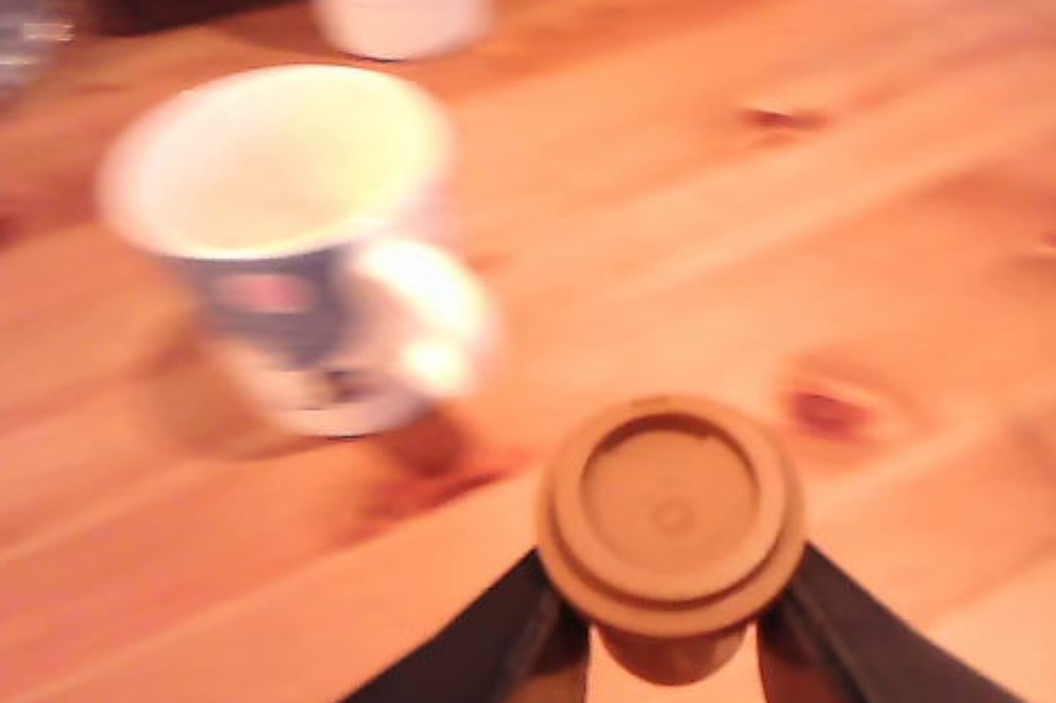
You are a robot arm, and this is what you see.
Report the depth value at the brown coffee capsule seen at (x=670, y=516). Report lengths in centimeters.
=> It's about 10.7 centimeters away.
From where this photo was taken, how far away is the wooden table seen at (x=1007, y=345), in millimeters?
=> Roughly 297 millimeters from the viewpoint.
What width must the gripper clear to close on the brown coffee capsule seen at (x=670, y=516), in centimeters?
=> That'd be about 3.0 centimeters.
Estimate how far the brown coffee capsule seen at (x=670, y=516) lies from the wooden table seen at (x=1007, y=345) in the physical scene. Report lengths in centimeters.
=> Roughly 22.2 centimeters.
